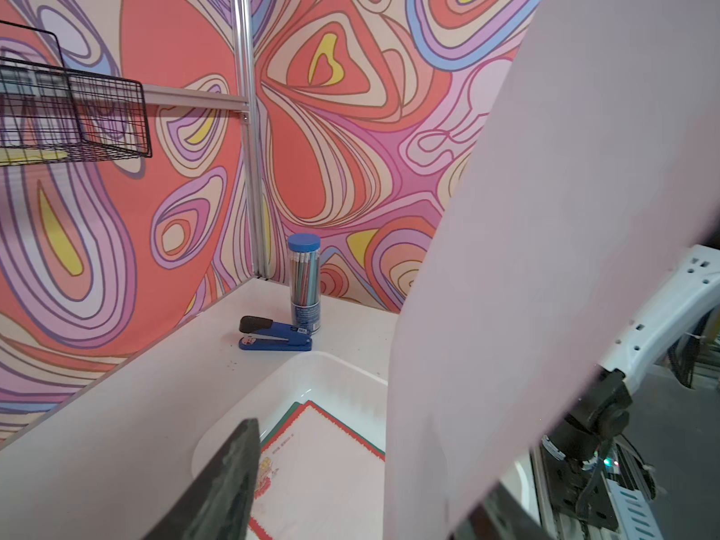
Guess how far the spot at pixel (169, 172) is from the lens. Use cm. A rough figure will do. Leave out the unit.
64
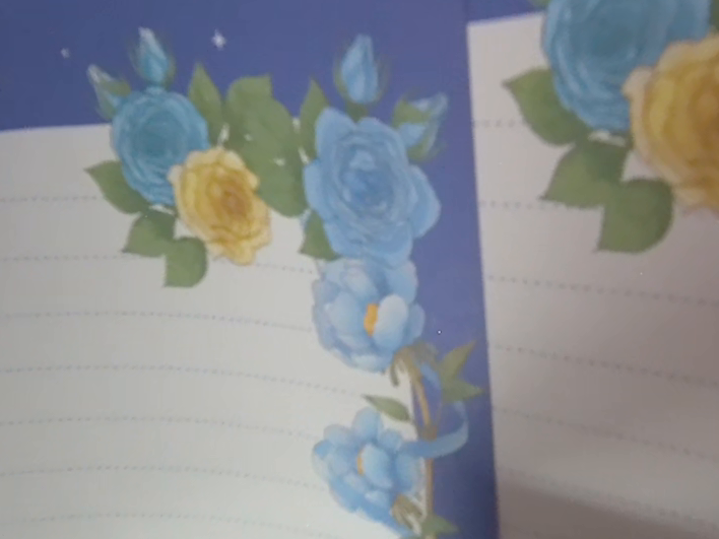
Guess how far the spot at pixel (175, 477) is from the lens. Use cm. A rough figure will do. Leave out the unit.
15
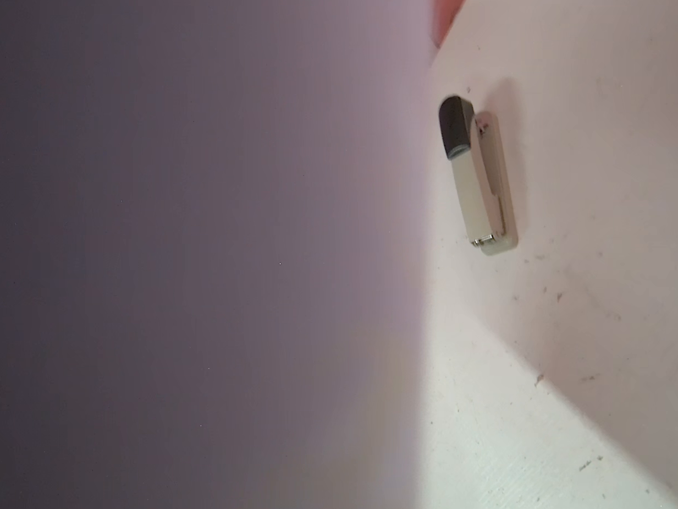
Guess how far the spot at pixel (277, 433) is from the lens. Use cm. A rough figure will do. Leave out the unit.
20
